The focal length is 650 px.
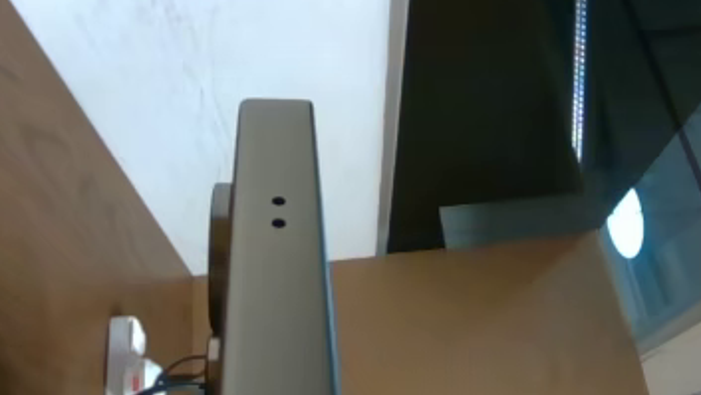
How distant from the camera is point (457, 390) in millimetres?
1096

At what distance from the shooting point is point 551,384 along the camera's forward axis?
1.093 meters

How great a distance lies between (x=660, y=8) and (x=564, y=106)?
6.99 inches

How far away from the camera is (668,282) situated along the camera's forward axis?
2.358 metres

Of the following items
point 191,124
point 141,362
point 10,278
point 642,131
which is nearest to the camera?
point 10,278

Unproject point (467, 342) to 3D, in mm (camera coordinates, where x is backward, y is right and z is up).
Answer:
(-1138, 198, -250)

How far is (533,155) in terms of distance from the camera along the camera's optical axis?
1.039m

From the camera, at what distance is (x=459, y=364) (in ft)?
3.675

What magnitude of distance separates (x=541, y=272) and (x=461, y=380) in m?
0.248

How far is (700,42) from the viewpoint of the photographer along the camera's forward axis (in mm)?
874

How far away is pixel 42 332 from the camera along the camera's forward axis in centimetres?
58.1

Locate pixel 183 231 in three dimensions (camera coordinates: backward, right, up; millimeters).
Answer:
(-1079, -286, -58)

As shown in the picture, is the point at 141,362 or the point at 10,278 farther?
the point at 141,362

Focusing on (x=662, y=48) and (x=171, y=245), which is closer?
(x=662, y=48)

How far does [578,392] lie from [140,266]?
72.6 centimetres

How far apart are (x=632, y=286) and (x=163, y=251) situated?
6.959ft

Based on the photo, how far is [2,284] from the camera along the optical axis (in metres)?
0.511

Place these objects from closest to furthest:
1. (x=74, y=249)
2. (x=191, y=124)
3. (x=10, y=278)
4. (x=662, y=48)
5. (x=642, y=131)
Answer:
(x=10, y=278), (x=74, y=249), (x=191, y=124), (x=662, y=48), (x=642, y=131)

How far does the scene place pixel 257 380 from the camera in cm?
7.6

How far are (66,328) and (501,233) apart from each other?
0.818 m

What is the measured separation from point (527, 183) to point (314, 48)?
54.4 centimetres

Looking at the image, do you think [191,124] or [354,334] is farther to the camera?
[354,334]

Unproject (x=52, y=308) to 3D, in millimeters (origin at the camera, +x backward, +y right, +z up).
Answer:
(-605, -293, -109)
